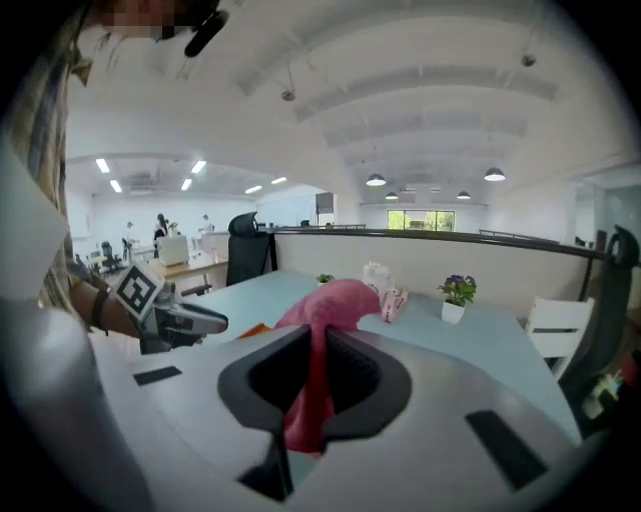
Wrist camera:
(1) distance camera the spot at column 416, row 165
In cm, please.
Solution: Estimated at 399.4 cm.
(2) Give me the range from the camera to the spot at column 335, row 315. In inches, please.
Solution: The depth is 4.0 in.
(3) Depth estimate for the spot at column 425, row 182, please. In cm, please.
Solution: Estimated at 447.4 cm.
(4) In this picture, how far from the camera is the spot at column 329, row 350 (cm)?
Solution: It's about 9.2 cm away.
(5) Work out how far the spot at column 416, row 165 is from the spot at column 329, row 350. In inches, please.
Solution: I get 226.0 in.
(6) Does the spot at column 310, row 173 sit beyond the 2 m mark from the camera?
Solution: yes
